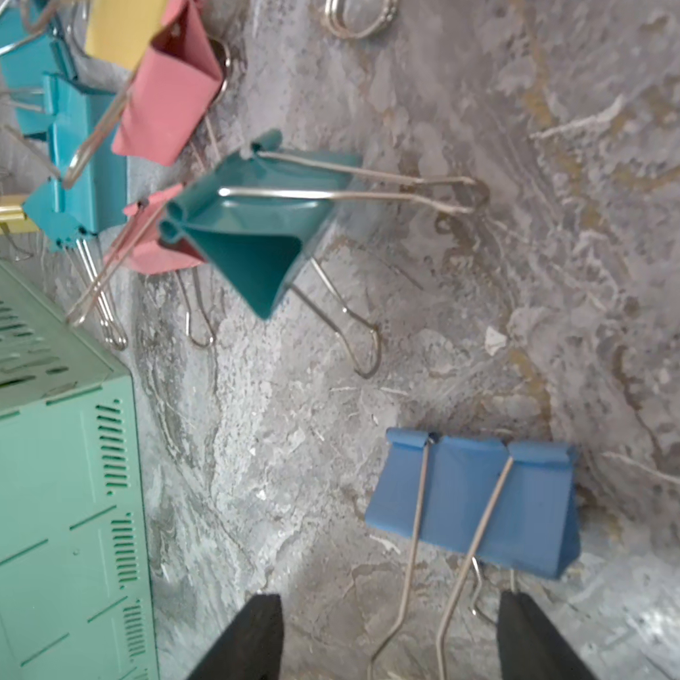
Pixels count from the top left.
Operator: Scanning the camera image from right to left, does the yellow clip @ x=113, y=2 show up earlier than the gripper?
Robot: no
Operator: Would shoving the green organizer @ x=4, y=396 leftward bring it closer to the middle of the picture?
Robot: no
